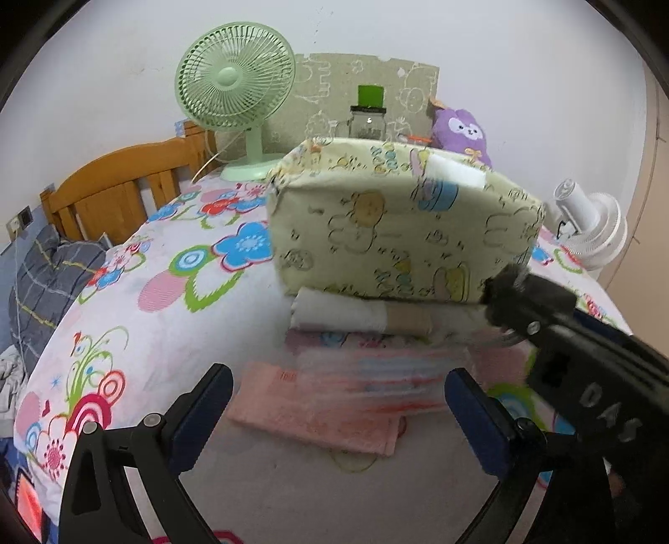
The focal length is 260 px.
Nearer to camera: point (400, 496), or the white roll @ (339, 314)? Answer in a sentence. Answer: Point (400, 496) is nearer the lens.
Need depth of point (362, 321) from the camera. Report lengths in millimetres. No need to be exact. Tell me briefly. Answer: Estimated at 167 mm.
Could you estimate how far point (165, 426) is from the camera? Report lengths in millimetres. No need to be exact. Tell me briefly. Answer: 62 mm from the camera.
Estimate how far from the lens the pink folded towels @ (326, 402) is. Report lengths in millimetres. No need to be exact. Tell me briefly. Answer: Roughly 132 mm.
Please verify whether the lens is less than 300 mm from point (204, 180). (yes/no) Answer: No
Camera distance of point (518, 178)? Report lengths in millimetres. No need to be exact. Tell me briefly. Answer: About 586 mm.
